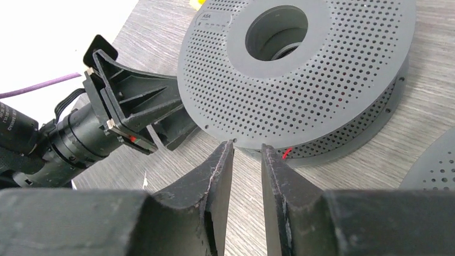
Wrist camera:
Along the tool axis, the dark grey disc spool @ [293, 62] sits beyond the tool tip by 0.081m.
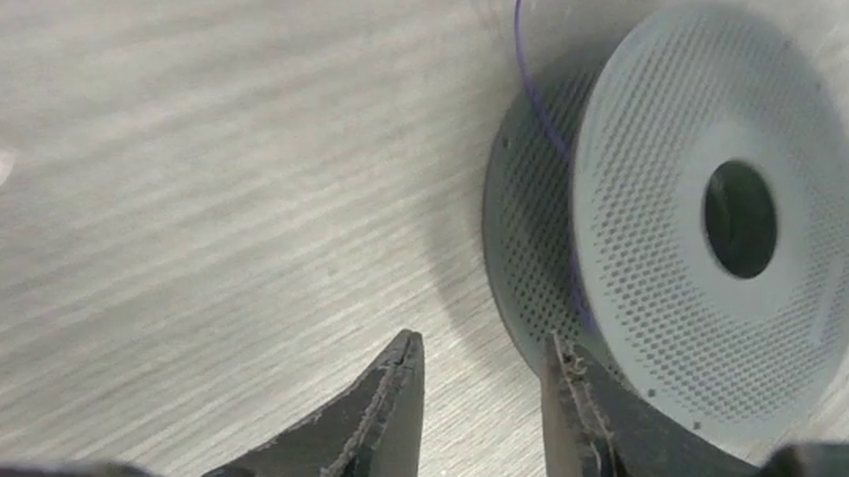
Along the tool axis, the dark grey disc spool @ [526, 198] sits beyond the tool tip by 0.148m.
